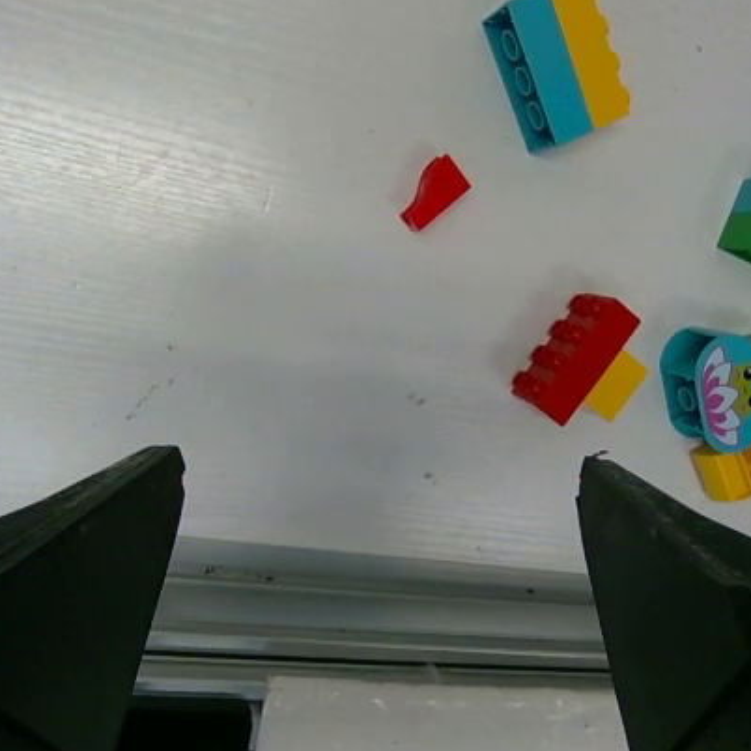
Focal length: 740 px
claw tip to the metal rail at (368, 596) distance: 25.6 cm
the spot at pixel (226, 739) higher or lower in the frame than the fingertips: lower
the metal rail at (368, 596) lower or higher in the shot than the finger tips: lower
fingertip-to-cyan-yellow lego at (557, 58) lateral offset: 6.9 cm to the right
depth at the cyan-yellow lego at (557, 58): 31.3 cm
